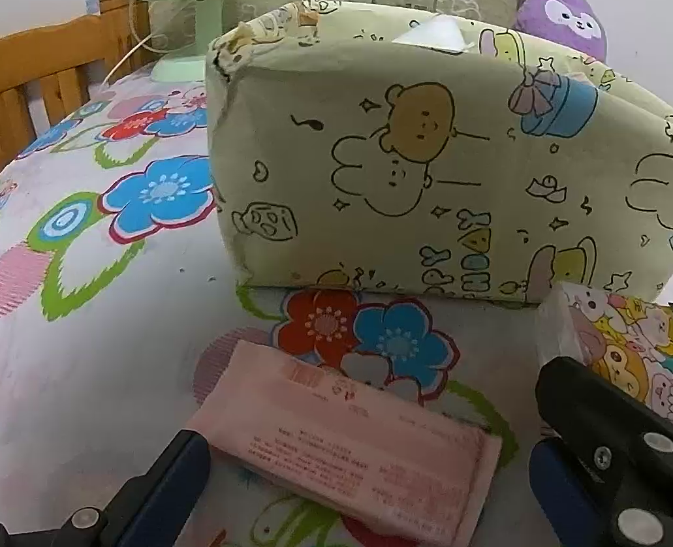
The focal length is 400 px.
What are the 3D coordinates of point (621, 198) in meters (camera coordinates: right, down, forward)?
(0.099, -0.030, 0.115)

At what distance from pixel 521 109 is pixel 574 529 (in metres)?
0.106

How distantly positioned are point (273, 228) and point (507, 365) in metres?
0.100

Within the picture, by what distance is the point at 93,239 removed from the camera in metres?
0.190

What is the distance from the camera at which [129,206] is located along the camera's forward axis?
0.212 m

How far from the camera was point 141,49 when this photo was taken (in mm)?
509

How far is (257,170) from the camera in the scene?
0.117 m

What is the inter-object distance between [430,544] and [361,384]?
54mm

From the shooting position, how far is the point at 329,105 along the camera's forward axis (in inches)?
4.01

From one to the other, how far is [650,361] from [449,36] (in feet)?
0.457

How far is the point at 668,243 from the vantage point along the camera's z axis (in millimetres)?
124

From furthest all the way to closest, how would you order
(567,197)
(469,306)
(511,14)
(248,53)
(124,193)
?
(511,14), (124,193), (469,306), (567,197), (248,53)

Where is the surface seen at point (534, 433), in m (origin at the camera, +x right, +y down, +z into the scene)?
(0.068, 0.054, 0.119)

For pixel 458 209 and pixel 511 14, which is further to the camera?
pixel 511 14

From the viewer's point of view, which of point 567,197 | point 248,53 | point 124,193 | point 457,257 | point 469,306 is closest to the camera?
point 248,53

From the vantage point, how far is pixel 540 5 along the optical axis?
1.325 feet

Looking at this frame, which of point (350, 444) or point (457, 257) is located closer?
point (350, 444)

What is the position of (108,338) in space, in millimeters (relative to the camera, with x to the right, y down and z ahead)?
(-94, 24, 143)

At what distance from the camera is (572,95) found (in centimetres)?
9.4

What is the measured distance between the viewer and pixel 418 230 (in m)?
0.132

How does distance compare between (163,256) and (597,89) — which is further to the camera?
(163,256)

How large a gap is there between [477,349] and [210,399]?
9.9cm

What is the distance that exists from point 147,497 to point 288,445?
0.045 m
